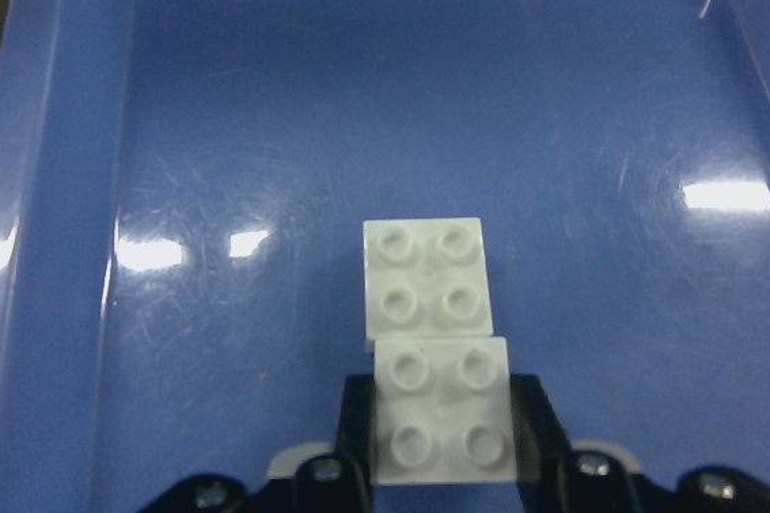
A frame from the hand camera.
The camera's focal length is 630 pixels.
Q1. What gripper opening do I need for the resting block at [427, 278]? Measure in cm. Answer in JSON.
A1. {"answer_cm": 3.2}

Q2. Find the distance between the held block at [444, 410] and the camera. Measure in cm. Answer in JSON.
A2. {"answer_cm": 14.7}

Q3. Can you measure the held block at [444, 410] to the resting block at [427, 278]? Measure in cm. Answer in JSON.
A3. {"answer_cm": 3.3}

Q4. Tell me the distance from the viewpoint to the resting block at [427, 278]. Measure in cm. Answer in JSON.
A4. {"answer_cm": 16.3}

